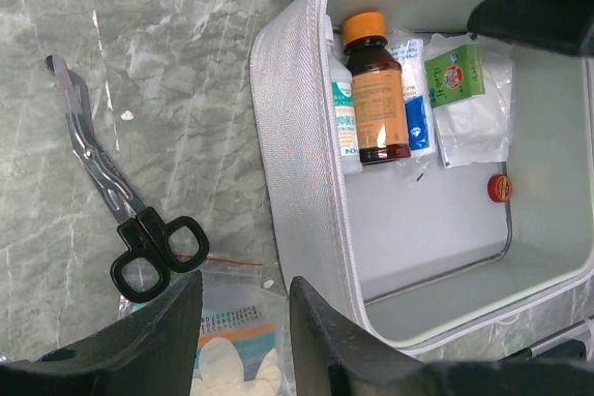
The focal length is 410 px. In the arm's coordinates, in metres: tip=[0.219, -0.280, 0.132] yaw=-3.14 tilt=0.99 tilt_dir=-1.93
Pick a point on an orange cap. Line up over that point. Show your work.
Orange cap: at (364, 25)
Spot straight below the gripper: (166, 265)
Gap right in the picture ≈ 0.116 m
Gap up in the picture ≈ 0.159 m
Picture right, in the arm's axes = (cos(yaw), sin(yaw)) = (cos(-3.14), sin(-3.14)) = (-1.000, -0.002)
Picture up, in the arm's axes = (-sin(yaw), cos(yaw)) = (0.002, -1.000)
Move = gap right × picture right + gap up × picture up = 0.116 × (-1.000, -0.002) + 0.159 × (0.002, -1.000) = (-0.116, -0.159) m
Goal = tip + move = (0.219, -0.280) + (-0.116, -0.159) = (0.103, -0.439) m
Length of the move = √((-0.116)² + (-0.159)²) = 0.197 m
Lined up before the move (within 0.02 m)? 0.197 ≥ 0.02, so no
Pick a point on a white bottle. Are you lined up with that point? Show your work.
White bottle: at (342, 78)
Spot straight below the gripper: (166, 265)
Gap right in the picture ≈ 0.088 m
Gap up in the picture ≈ 0.114 m
Picture right, in the arm's axes = (cos(yaw), sin(yaw)) = (cos(-3.14), sin(-3.14)) = (-1.000, -0.002)
Picture up, in the arm's axes = (-sin(yaw), cos(yaw)) = (0.002, -1.000)
Move = gap right × picture right + gap up × picture up = 0.088 × (-1.000, -0.002) + 0.114 × (0.002, -1.000) = (-0.088, -0.114) m
Goal = tip + move = (0.219, -0.280) + (-0.088, -0.114) = (0.131, -0.394) m
Length of the move = √((-0.088)² + (-0.114)²) = 0.144 m
Lined up (within 0.02 m)? 0.144 ≥ 0.02, so no
